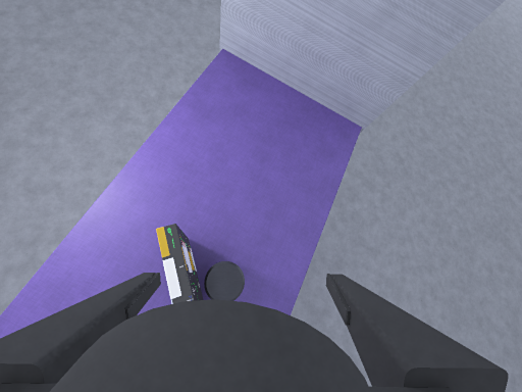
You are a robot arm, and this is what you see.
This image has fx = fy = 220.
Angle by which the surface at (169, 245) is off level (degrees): 0°
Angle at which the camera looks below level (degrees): 69°
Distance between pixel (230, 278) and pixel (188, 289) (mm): 107 millimeters
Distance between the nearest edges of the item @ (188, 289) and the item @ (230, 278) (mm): 13 millimeters
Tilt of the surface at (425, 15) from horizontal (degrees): 90°
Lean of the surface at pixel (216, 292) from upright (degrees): 89°
